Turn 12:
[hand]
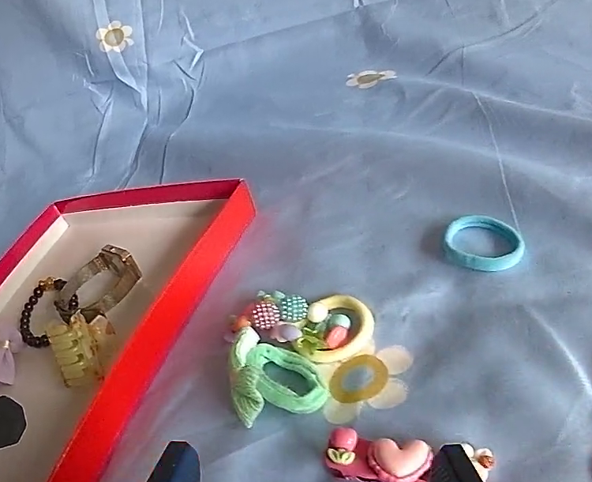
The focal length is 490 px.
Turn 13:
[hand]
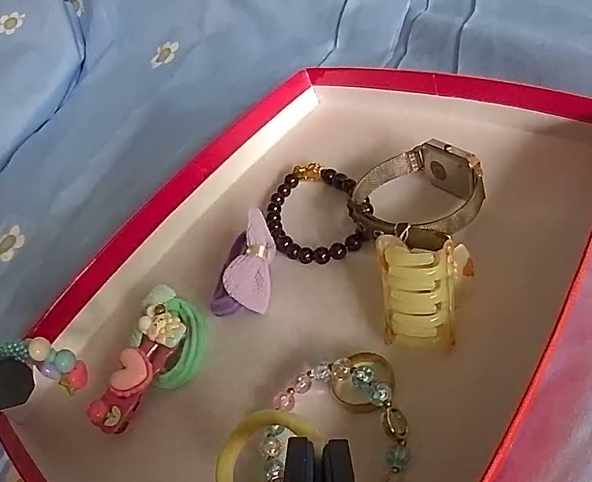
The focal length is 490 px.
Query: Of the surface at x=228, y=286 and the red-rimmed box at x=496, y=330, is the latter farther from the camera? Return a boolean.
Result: False
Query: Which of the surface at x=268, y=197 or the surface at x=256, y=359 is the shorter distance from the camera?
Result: surface at x=256, y=359
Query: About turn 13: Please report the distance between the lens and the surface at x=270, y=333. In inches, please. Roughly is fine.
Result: 8
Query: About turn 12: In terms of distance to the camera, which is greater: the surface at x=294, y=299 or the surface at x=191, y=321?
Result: surface at x=191, y=321
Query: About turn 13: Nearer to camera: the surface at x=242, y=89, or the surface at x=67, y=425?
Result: surface at x=67, y=425
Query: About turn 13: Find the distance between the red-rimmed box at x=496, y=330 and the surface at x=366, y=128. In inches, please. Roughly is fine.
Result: 6
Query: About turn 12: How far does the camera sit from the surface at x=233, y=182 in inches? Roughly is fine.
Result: 13
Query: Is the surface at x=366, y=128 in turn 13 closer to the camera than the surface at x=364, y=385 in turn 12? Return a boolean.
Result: False
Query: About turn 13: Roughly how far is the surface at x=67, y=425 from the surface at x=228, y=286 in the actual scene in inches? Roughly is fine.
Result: 4
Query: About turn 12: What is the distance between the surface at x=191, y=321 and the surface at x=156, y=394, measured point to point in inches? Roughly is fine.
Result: 2
